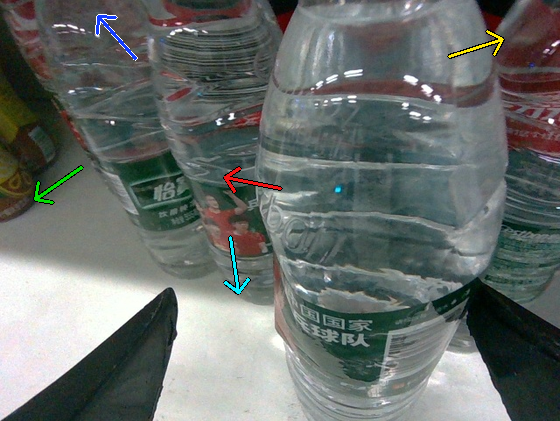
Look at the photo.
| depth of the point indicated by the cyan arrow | 24.3cm |
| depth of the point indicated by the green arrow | 34.6cm |
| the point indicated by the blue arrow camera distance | 15.0cm |
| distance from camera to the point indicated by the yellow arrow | 11.5cm |
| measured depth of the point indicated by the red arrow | 15.8cm |
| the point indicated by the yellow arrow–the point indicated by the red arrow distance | 11.5cm |
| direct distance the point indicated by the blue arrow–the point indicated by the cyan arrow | 17.3cm |
